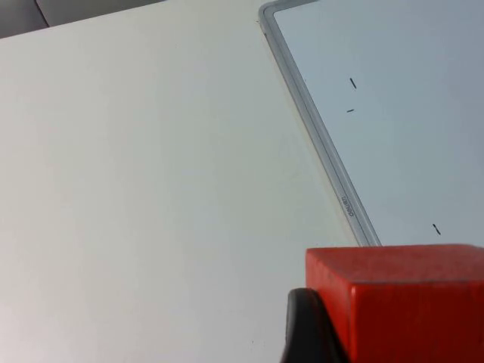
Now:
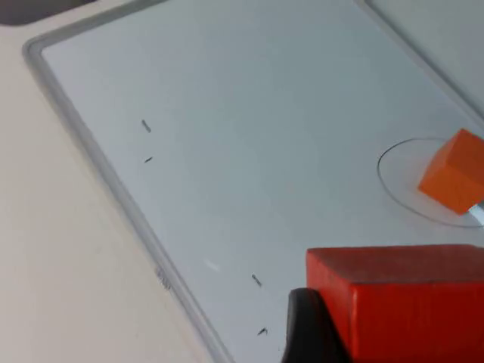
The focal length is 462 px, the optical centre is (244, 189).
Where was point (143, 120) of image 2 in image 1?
[351, 78]
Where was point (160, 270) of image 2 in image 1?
[346, 199]
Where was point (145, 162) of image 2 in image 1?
[347, 112]
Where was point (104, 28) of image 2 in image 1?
out of view
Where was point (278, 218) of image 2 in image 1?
[466, 179]
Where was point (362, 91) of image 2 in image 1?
out of view
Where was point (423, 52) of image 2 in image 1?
out of view
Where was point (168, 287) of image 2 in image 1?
[351, 214]
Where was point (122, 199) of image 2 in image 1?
[322, 137]
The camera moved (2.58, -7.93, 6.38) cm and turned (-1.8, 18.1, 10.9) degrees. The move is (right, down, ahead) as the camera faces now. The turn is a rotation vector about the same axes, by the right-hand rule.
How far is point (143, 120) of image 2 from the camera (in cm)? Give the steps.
In image 1: (351, 78)
Lens distortion: small
Corrected for the turn = (351, 78) rotated by (1.8, -18.1, -10.9) degrees = (180, 60)
Parallax in y = 60 - 120 = -60 px
Pixels from centre = 60 - 189 = -129 px
Depth = (focal length * move down - pixels from centre * move ahead) / parallax = (462 * (-7.93) - (-129) * 6.38) / (-60) = (-3663.66 - (-823.02)) / (-60) = -2840.64 / (-60) = 47.3 cm
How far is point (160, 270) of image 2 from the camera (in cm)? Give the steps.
In image 1: (346, 199)
Lens distortion: small
Corrected for the turn = (346, 199) rotated by (1.8, -18.1, -10.9) degrees = (198, 179)
Parallax in y = 179 - 270 = -91 px
Pixels from centre = 179 - 189 = -10 px
Depth = (focal length * move down - pixels from centre * move ahead) / parallax = (462 * (-7.93) - (-10) * 6.38) / (-91) = (-3663.66 - (-63.8)) / (-91) = -3599.86 / (-91) = 39.6 cm
